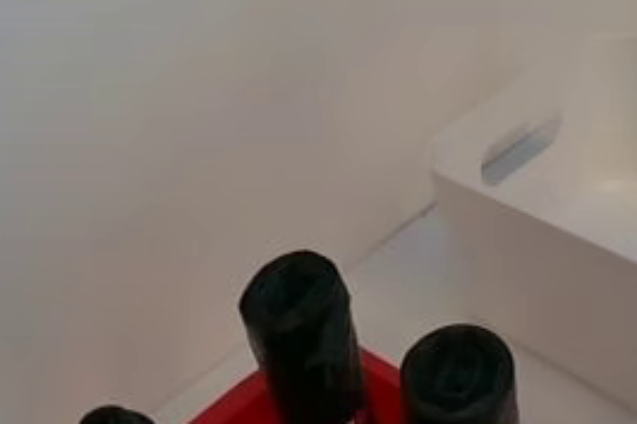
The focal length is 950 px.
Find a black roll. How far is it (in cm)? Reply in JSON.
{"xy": [456, 372], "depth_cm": 33.5}
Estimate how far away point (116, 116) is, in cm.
46.8
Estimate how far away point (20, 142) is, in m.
0.436
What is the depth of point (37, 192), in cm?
45.1
